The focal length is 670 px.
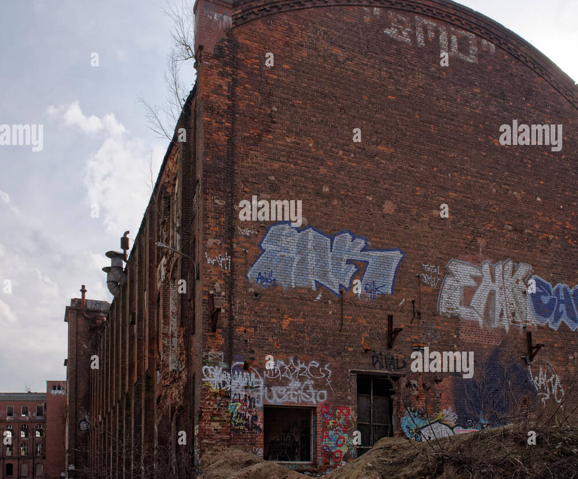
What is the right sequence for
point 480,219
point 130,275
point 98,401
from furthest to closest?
point 98,401, point 130,275, point 480,219

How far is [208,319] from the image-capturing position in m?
12.7

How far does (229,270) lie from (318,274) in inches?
78.8

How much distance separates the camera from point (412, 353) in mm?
14741

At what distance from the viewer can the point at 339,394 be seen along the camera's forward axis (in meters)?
13.7

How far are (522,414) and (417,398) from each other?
4392 millimetres

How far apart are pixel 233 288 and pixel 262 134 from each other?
132 inches

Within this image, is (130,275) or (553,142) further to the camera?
(130,275)

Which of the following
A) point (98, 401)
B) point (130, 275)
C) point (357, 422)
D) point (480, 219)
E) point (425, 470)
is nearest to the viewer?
point (425, 470)

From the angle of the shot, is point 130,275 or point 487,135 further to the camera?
point 130,275

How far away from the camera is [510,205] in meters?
16.9

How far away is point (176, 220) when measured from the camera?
16071mm

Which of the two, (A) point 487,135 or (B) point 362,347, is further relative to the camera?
(A) point 487,135

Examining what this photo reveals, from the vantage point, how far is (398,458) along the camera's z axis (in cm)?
867

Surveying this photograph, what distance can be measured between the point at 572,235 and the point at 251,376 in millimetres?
9898

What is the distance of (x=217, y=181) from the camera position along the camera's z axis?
13323 millimetres

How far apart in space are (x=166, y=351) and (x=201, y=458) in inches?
210

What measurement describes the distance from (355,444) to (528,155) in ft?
29.2

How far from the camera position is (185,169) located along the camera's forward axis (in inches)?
603

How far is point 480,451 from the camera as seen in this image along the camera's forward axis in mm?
7735

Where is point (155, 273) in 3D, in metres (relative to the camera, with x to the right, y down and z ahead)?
(-4.06, 1.05, 20.32)

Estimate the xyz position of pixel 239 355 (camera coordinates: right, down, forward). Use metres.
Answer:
(-0.95, 2.24, 12.85)

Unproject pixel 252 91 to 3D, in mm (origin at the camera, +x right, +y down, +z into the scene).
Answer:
(-786, -3146, 14167)
